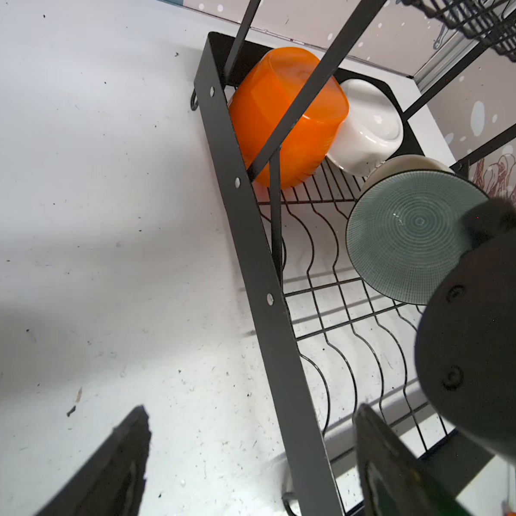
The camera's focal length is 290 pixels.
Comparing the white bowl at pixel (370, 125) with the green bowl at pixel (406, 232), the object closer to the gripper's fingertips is the green bowl.
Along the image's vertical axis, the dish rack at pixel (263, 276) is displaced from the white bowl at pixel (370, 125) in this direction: down.
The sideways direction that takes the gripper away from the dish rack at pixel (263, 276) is left.
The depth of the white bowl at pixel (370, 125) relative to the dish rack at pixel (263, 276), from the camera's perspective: farther.
